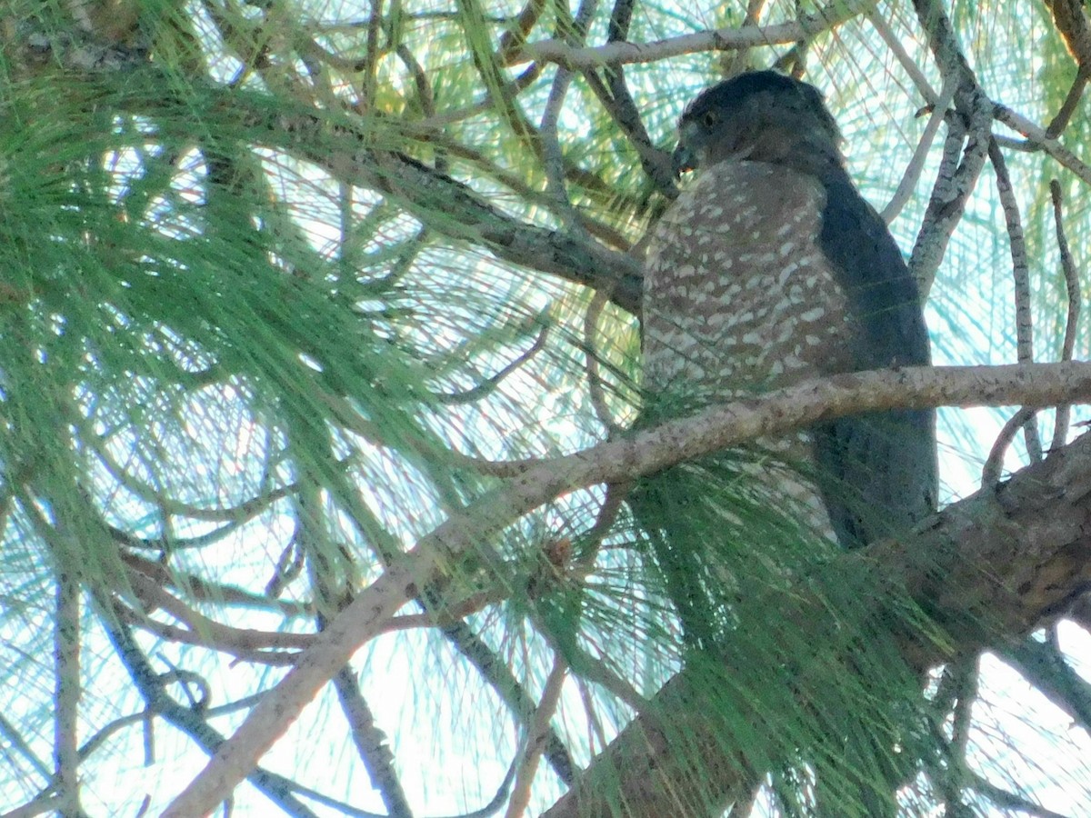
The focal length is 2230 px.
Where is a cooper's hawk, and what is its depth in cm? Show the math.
Pixel: (787, 298)
Edges: (714, 88), (875, 538)
Span in pixels = √((875 - 714)² + (538 - 88)²) = 478 px
Actual span ≈ 28.0 cm
Distance = focal length × actual span / span in pixels = 2230 × 28.0 / 478 = 130.6 cm
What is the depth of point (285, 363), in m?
0.894
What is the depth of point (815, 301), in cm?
130.0
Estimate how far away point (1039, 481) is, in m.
1.039
